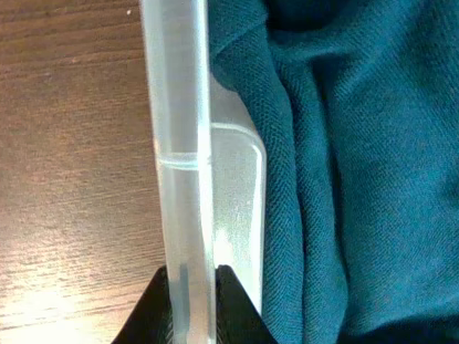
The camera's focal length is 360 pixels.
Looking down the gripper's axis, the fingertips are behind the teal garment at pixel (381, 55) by 87 mm.
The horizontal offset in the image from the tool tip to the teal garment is 79 mm to the right.
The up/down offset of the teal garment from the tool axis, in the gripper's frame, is 44 mm up.
